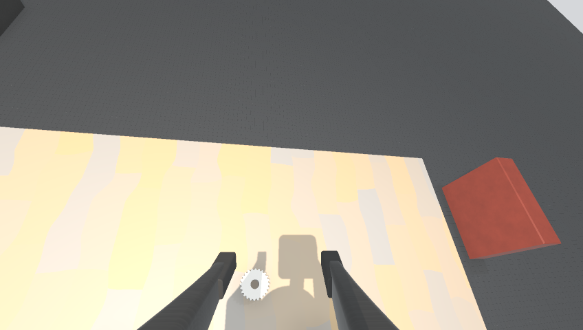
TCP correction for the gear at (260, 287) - 3.2 centimeters to the left, 11.9 centimeters down
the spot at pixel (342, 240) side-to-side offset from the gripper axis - 8.5 centimeters to the right
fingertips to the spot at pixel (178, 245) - 23.1 centimeters
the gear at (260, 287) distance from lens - 31.3 centimeters
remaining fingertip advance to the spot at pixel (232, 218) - 20.5 centimeters
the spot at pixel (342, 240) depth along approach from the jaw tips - 22.3 centimeters
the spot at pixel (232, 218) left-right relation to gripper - left
